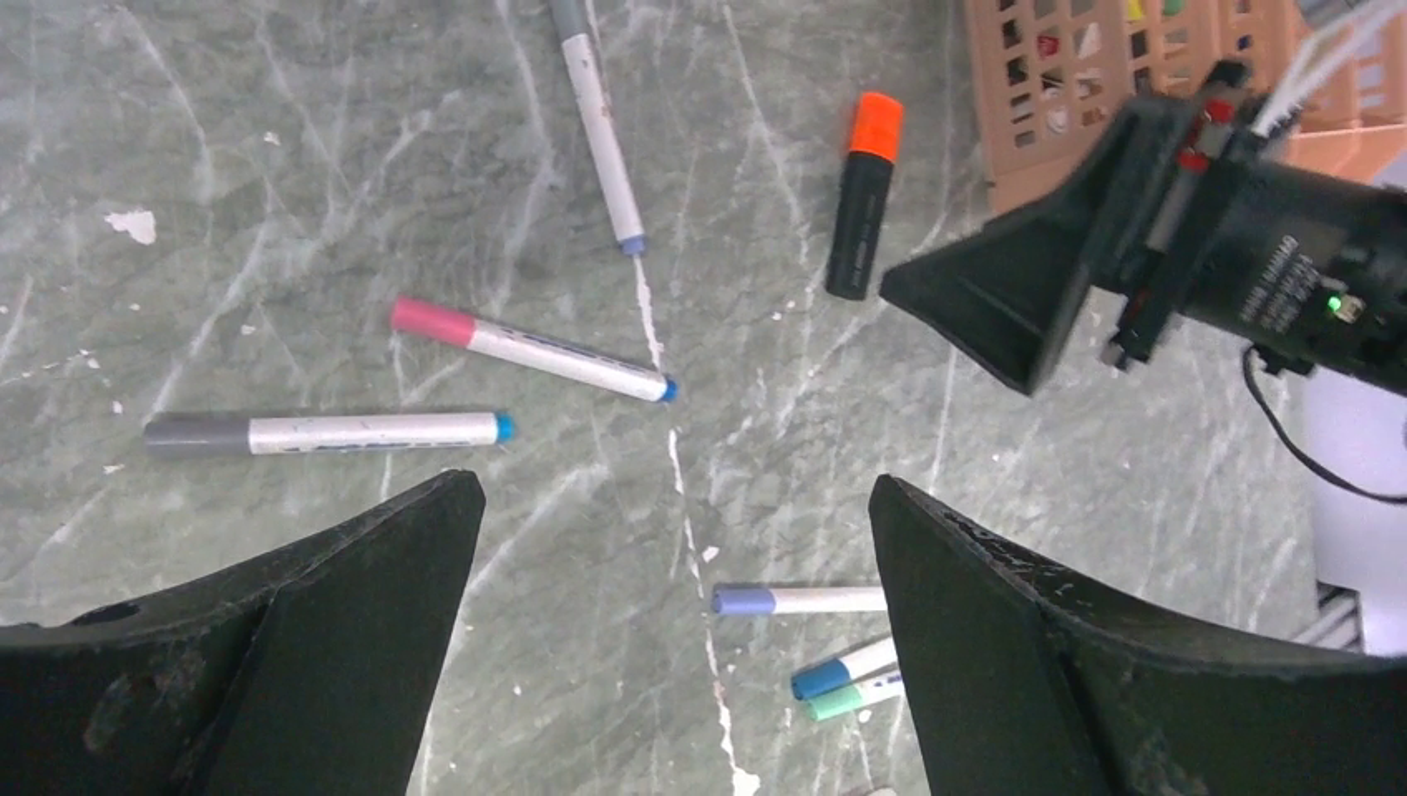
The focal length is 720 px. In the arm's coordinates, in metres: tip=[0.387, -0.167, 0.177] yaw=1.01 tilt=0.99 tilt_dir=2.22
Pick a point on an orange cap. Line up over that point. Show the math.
Orange cap: pixel (876, 128)
Where the gripper would land: (499, 447)
Offset right in the image ≈ 0.186 m
Offset up in the image ≈ 0.161 m
Image right, in the arm's axes = (cos(yaw), sin(yaw)) = (cos(1.01), sin(1.01)) = (0.532, 0.847)
Image up, in the arm's axes = (-sin(yaw), cos(yaw)) = (-0.847, 0.532)
Move = offset right × image right + offset up × image up = 0.186 × (0.532, 0.847) + 0.161 × (-0.847, 0.532) = (-0.037, 0.243) m
Goal = tip + move = (0.387, -0.167) + (-0.037, 0.243) = (0.350, 0.076) m
Distance to move = √((-0.037)² + 0.243²) = 0.246 m
Lined up before the move (within 0.02 m)? 0.246 ≥ 0.02, so no
